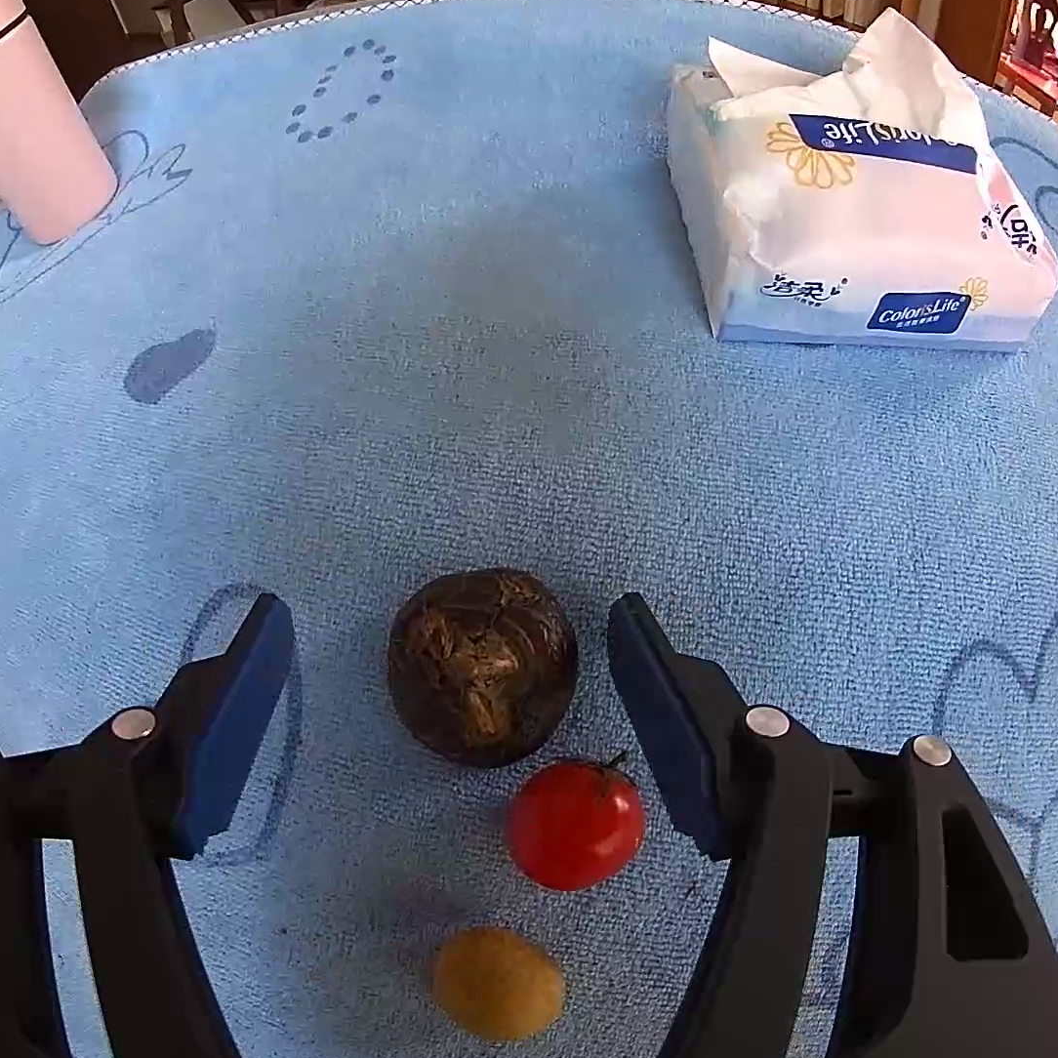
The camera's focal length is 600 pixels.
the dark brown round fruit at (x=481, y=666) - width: 38 mm
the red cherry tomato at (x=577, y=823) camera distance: 92 mm
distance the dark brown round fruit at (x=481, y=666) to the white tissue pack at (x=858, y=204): 146 mm
